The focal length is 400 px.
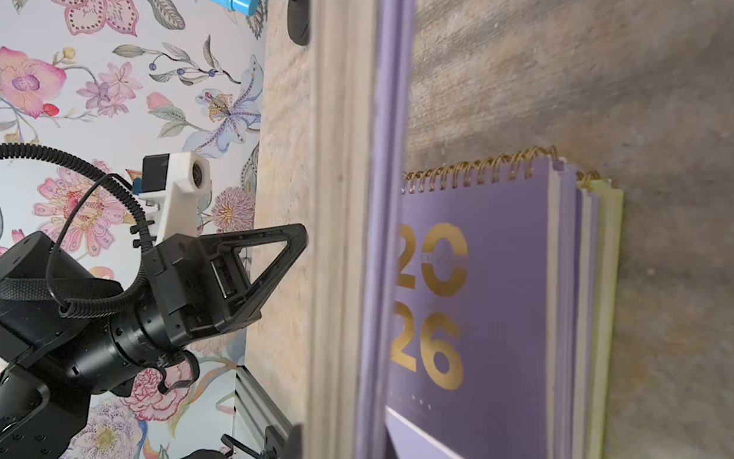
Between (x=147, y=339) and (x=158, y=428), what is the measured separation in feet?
1.78

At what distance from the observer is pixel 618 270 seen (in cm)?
19.7

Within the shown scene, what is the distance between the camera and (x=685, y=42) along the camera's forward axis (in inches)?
7.17

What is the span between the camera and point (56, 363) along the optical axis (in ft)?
0.87

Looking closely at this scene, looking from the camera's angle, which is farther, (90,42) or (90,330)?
(90,42)

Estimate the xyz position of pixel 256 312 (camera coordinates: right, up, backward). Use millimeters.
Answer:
(-87, -59, -296)

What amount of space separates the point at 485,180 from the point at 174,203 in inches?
9.08

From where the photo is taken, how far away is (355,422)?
0.06m

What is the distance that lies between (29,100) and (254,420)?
0.61 m

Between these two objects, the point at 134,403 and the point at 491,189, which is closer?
the point at 491,189

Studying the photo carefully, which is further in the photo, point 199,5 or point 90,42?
point 199,5

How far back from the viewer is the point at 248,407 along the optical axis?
0.67 m

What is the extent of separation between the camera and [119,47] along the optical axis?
0.65 meters

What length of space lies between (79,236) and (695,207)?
763mm

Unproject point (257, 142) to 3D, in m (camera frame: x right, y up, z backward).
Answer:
(-0.223, 0.163, -0.770)

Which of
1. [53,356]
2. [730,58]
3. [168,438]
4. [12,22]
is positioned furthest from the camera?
[168,438]

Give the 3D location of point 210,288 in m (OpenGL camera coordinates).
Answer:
(-0.113, -0.039, -0.271)

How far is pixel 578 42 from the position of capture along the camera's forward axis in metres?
0.22

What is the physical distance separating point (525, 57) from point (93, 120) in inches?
26.92

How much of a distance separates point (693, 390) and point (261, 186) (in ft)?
2.03

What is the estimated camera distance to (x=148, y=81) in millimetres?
669

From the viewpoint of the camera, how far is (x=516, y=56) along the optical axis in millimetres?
253

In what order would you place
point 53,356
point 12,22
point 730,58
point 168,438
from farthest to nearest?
point 168,438 > point 12,22 > point 53,356 > point 730,58
